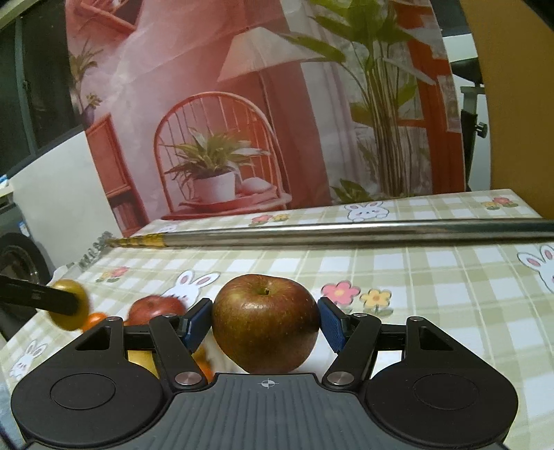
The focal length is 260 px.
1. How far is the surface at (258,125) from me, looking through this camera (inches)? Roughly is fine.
About 25 inches from the camera.
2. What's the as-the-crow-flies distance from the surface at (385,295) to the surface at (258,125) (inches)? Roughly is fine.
22 inches or so.
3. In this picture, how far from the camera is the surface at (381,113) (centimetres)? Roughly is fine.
Approximately 53 centimetres.
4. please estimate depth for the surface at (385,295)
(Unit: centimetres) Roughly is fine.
Looks like 23 centimetres.
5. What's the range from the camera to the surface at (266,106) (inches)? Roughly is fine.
Roughly 24 inches from the viewpoint.
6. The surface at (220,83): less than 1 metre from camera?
Yes
